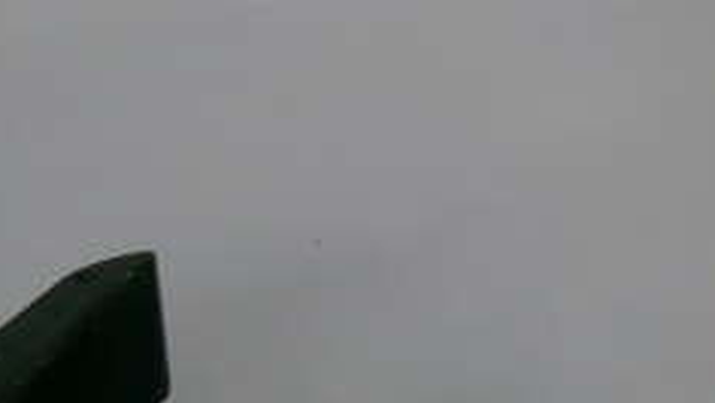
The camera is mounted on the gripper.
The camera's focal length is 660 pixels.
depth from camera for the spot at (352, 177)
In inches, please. Maybe 9.7in.
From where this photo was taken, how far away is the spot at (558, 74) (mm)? Maybe 308mm.
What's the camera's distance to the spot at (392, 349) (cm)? 19.1cm.
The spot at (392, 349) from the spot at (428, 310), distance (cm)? Close to 1.9cm.
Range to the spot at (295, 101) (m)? About 0.281m.
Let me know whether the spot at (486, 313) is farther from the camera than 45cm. No
